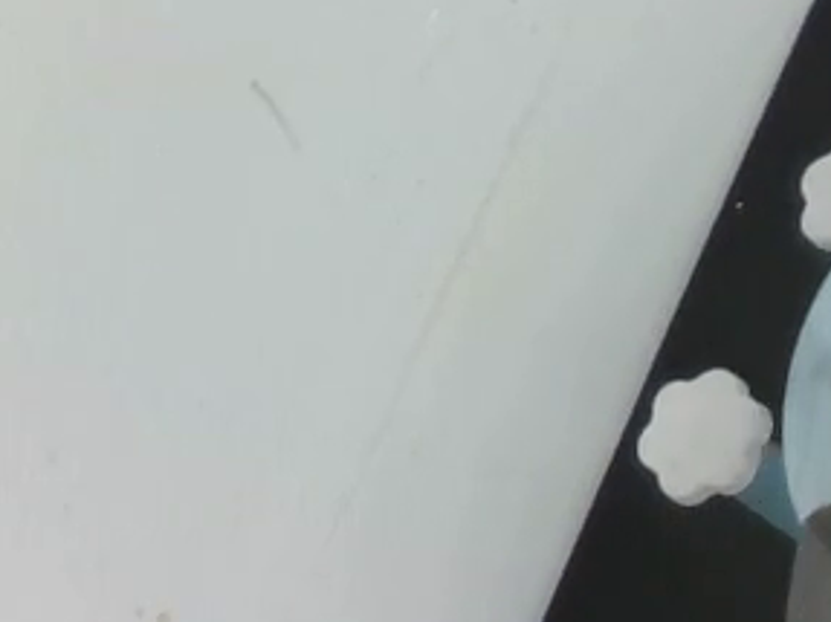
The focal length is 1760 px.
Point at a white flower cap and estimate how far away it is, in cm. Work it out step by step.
Pixel: (707, 438)
Endpoints: (661, 389), (745, 484)
Size in pixels = √((745 - 661)² + (484 - 389)²) = 127 px
True size ≈ 2.9 cm
Distance = focal length · true size / size in pixels = 1760 · 2.9 / 127 = 40.2 cm
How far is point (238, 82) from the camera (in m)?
0.488
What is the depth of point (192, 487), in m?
0.493
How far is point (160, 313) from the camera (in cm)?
48.1
